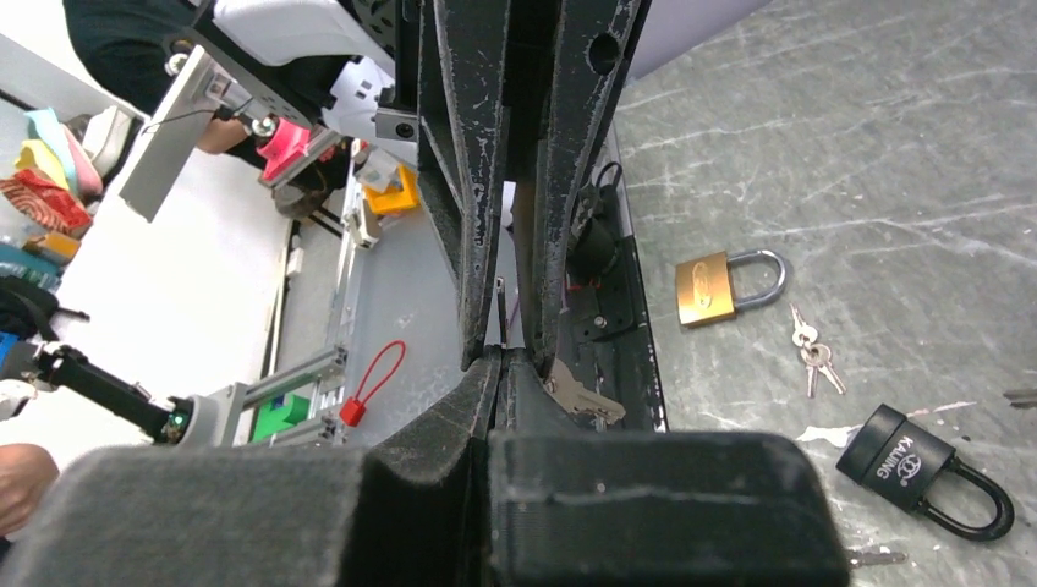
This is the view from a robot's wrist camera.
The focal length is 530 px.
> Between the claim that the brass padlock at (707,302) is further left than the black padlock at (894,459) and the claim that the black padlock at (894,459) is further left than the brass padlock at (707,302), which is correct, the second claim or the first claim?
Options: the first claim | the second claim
the first claim
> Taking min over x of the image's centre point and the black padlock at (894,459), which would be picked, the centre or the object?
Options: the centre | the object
the centre
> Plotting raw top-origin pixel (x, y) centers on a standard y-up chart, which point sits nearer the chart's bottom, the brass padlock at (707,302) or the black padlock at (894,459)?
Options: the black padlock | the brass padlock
the brass padlock
